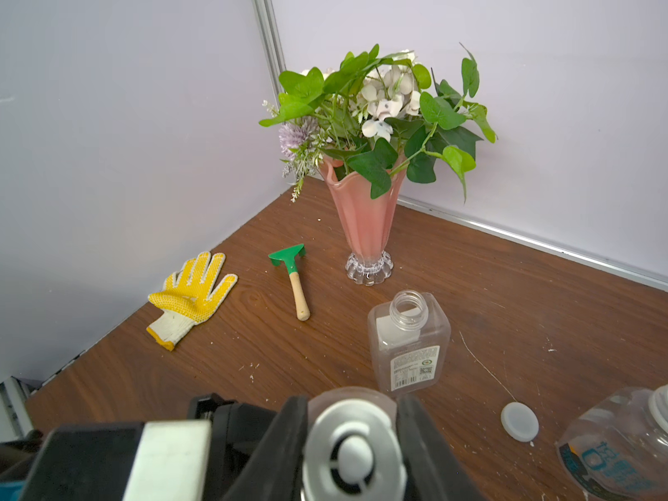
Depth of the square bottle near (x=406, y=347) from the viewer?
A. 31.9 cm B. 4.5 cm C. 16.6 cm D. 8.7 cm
A.
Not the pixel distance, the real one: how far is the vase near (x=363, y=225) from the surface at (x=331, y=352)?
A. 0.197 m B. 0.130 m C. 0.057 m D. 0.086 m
A.
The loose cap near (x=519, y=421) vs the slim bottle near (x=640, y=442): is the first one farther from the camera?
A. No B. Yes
B.
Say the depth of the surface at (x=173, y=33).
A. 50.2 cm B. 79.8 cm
A.
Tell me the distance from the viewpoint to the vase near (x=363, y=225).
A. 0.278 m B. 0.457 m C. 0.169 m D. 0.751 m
B.
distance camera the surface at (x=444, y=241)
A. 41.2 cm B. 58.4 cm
B.
